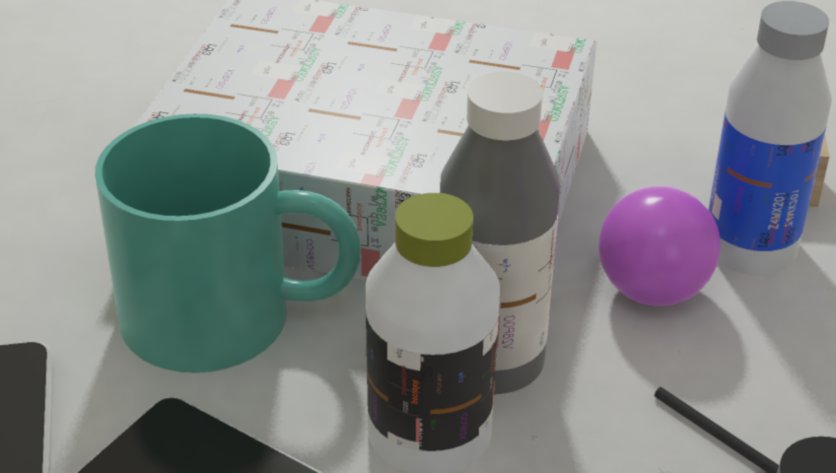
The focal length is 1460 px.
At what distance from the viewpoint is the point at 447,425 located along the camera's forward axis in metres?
0.595

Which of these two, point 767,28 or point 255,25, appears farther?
point 255,25

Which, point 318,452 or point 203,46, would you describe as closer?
point 318,452

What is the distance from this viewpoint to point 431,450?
0.603m

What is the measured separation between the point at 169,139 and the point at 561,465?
0.757 feet

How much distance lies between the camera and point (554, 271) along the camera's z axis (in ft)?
2.354

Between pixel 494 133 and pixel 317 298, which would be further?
pixel 317 298

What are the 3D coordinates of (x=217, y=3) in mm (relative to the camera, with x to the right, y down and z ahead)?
(-126, -147, 918)

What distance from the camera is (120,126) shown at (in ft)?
2.661

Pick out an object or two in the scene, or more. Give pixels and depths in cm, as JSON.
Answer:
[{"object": "mug", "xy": [207, 261], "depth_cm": 62.1}]

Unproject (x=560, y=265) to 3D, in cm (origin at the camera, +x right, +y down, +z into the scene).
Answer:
(7.0, 1.4, 72.1)

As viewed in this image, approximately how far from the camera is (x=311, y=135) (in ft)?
2.308

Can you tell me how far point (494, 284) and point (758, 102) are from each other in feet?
0.556

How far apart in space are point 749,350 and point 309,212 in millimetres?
214

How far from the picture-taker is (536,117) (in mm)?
578

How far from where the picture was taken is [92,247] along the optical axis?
28.68 inches

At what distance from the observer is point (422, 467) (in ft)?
2.003

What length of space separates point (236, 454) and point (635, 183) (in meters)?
0.279
